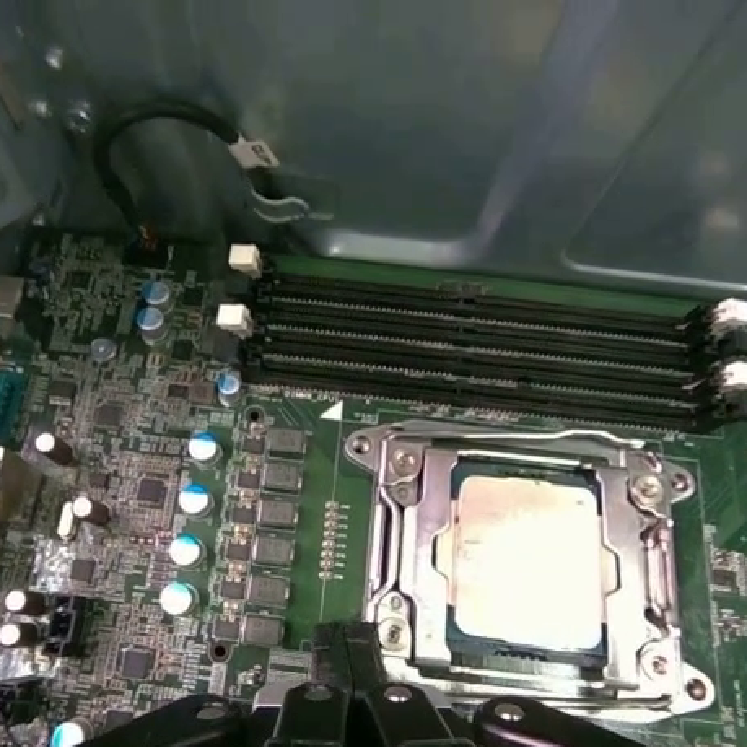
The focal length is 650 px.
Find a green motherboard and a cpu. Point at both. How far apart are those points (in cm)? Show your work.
Green motherboard: pixel (145, 487), depth ≈ 18.7 cm
Cpu: pixel (523, 552), depth ≈ 17.5 cm
Gap in the image plane ≈ 10.7 cm
Depth gap = 18.7 − 17.5 = 1.2 cm
Straight-line distance = √(gap in the image plane² + depth gap²) = √(10.7² + 1.2²) = 10.8 cm
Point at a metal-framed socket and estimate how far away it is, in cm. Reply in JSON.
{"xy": [414, 562], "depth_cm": 17.6}
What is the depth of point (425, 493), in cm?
18.3
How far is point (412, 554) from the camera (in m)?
0.177
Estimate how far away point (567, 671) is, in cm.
16.9
